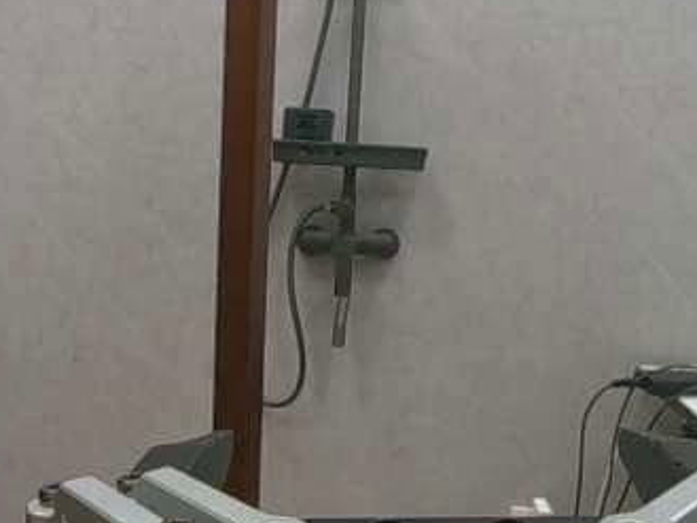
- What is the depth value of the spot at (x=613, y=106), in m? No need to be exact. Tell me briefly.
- 1.6 meters or so.
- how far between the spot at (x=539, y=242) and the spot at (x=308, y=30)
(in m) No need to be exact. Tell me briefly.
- It comes to 0.6 meters.
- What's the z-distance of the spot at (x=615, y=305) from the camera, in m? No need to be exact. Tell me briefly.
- It's 1.6 meters away.
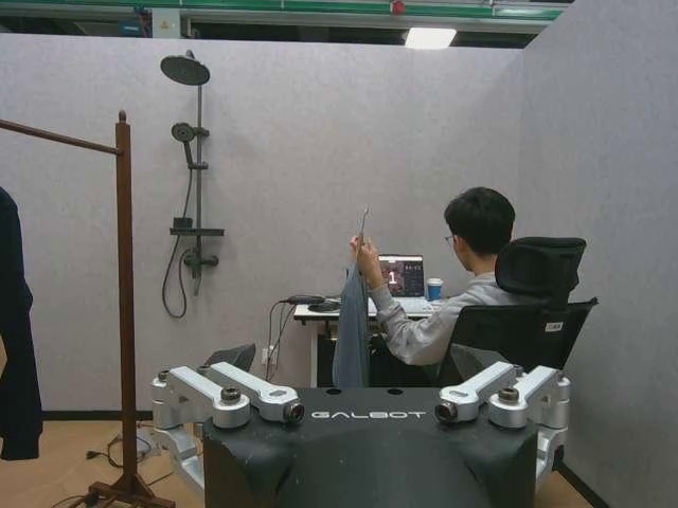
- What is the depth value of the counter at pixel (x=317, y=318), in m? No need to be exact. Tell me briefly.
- 1.9 meters or so.
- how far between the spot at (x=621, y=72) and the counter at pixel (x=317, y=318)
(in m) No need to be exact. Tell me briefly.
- It comes to 1.6 meters.
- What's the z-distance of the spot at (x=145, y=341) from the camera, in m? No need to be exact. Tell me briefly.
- It's 2.4 meters away.
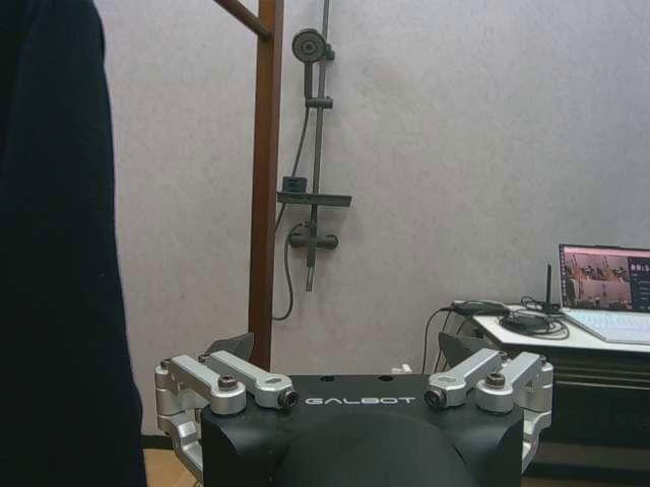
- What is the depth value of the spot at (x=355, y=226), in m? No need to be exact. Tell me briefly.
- 1.6 meters or so.
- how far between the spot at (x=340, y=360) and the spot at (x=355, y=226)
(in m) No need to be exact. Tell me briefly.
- It comes to 0.6 meters.
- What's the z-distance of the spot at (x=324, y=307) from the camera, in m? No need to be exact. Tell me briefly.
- It's 1.7 meters away.
